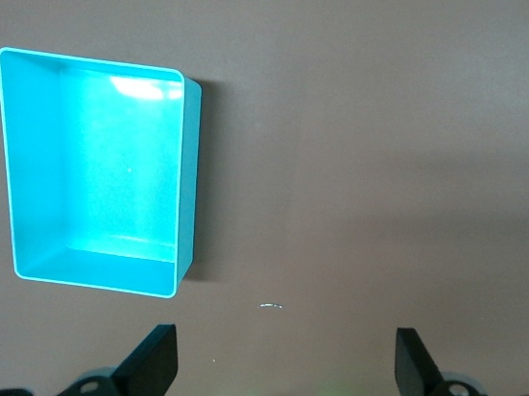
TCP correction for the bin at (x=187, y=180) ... left by 6.8 inches; up by 2.7 inches
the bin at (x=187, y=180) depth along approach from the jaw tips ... 15.5 inches
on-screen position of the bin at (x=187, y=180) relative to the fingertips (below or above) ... above
